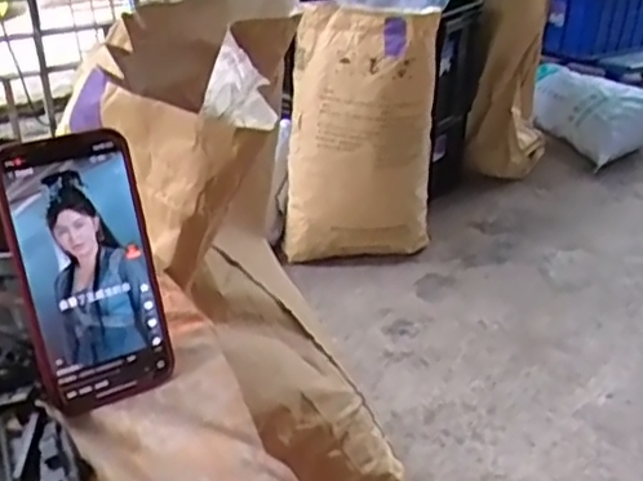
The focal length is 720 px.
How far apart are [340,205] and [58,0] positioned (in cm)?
90.2

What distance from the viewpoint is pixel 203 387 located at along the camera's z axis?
17.80 inches

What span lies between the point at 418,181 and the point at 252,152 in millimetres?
937

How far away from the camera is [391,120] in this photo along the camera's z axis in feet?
4.365

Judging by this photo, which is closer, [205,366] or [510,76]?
[205,366]

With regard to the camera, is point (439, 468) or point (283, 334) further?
point (439, 468)

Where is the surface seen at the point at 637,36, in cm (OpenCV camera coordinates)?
(51.0, -33.0, 117.3)

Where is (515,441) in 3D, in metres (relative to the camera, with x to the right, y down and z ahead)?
(0.357, 0.370, 1.335)

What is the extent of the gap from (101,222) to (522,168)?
4.110 ft

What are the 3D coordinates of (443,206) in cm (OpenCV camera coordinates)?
(26.0, -7.2, 154.7)

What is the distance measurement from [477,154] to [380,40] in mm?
396

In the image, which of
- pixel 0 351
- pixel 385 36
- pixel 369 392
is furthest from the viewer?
pixel 369 392

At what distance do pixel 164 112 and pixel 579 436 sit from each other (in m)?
1.125

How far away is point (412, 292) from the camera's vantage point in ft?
5.086

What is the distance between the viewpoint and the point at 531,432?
1354 millimetres

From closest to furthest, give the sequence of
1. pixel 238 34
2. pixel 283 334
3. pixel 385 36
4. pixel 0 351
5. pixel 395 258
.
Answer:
pixel 0 351 < pixel 238 34 < pixel 283 334 < pixel 385 36 < pixel 395 258

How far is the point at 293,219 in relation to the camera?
62.35 inches

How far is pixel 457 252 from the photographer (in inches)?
62.25

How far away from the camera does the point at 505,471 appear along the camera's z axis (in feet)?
4.263

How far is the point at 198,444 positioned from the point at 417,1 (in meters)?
1.101

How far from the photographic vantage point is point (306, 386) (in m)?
0.819

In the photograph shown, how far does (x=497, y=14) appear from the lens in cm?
129.2

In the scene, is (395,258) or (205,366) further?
(395,258)
